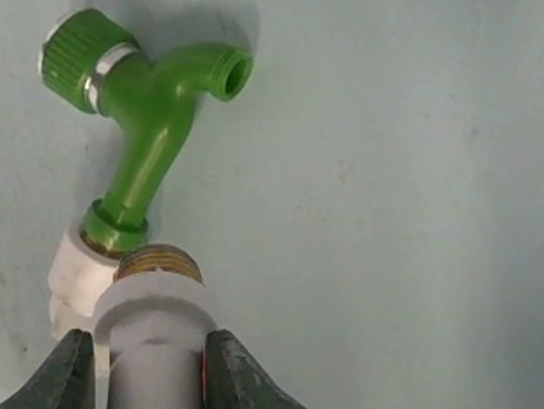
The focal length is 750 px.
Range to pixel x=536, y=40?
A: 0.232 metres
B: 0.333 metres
A
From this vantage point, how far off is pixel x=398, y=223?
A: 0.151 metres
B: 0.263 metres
B
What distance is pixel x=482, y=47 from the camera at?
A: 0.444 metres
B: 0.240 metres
B
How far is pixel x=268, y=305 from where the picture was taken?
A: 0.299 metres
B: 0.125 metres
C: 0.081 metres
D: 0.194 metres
A
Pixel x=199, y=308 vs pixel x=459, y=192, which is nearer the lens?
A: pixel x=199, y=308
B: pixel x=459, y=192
A
